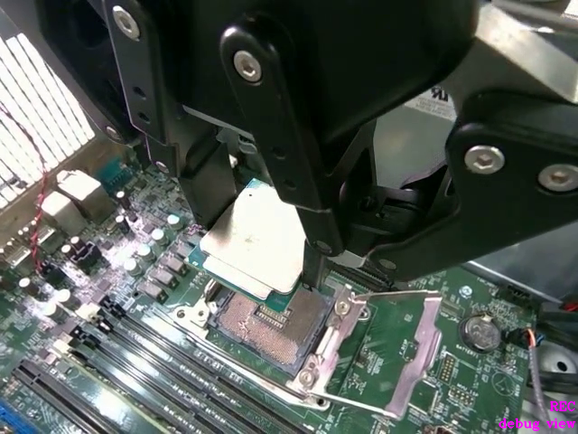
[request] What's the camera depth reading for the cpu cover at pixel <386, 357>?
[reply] 20 cm
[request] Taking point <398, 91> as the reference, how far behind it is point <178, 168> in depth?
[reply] 6 cm
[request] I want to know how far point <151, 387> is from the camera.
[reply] 19 cm
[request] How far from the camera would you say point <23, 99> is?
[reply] 19 cm
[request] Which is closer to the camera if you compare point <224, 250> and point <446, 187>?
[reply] Point <446, 187>
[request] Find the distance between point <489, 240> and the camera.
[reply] 8 cm
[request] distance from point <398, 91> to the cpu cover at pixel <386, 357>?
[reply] 18 cm
